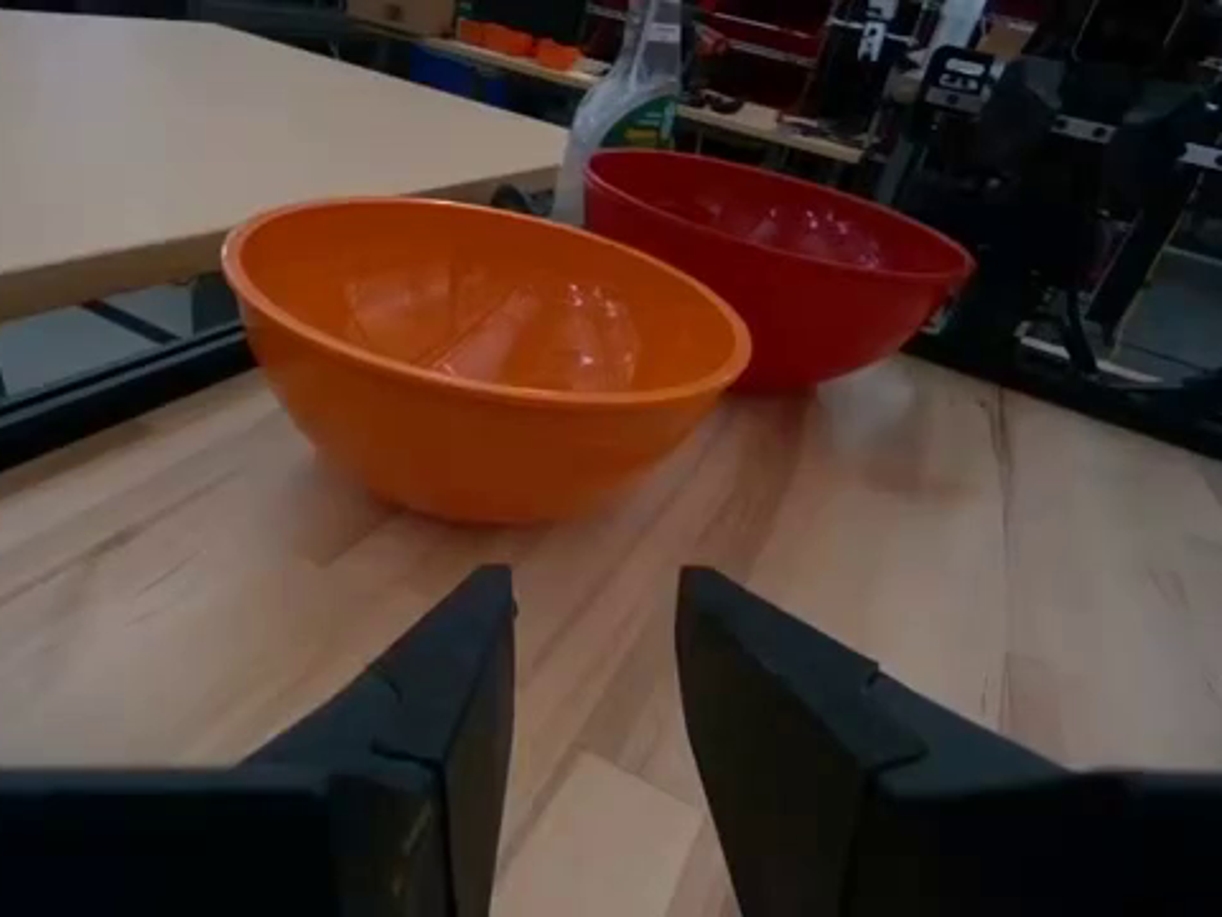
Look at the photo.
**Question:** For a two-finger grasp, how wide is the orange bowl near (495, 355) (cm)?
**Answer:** 16.7

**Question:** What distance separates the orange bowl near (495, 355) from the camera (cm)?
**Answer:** 42.4

